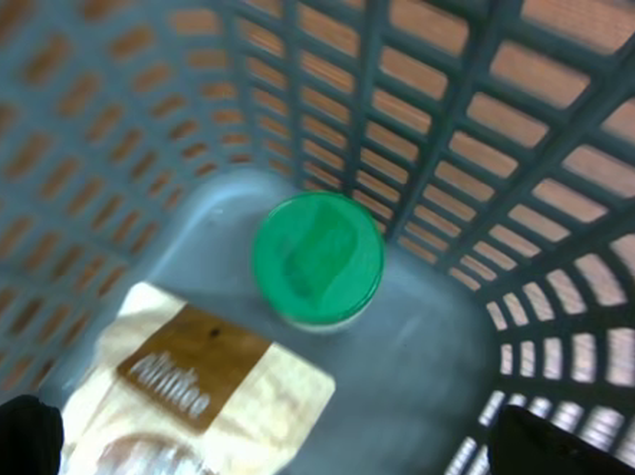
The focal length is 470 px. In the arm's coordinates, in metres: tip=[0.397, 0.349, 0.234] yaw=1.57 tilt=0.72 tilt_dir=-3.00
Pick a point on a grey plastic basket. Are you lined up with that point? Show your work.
Grey plastic basket: at (62, 144)
Going straight down, the gripper lands at: (306, 399)
Offset right in the image ≈ -0.105 m
Offset up in the image ≈ 0.113 m
Image right, in the arm's axes = (cos(yaw), sin(yaw)) = (cos(1.57), sin(1.57)) = (0.001, 1.000)
Image up, in the arm's axes = (-sin(yaw), cos(yaw)) = (-1.000, 0.001)
Move = offset right × image right + offset up × image up = -0.105 × (0.001, 1.000) + 0.113 × (-1.000, 0.001) = (-0.113, -0.105) m
Target = tip + move = (0.397, 0.349) + (-0.113, -0.105) = (0.284, 0.244) m
Length of the move = √((-0.113)² + (-0.105)²) = 0.154 m
Lined up (within 0.02 m)? 0.154 ≥ 0.02, so no
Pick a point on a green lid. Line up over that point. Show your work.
Green lid: at (318, 253)
Going straight down, the gripper lands at: (306, 399)
Offset right in the image ≈ 0.009 m
Offset up in the image ≈ 0.067 m
Image right, in the arm's axes = (cos(yaw), sin(yaw)) = (cos(1.57), sin(1.57)) = (0.001, 1.000)
Image up, in the arm's axes = (-sin(yaw), cos(yaw)) = (-1.000, 0.001)
Move = offset right × image right + offset up × image up = 0.009 × (0.001, 1.000) + 0.067 × (-1.000, 0.001) = (-0.067, 0.009) m
Target = tip + move = (0.397, 0.349) + (-0.067, 0.009) = (0.330, 0.358) m
Length of the move = √((-0.067)² + 0.009²) = 0.068 m
Lined up before the move (within 0.02 m)? 0.068 ≥ 0.02, so no
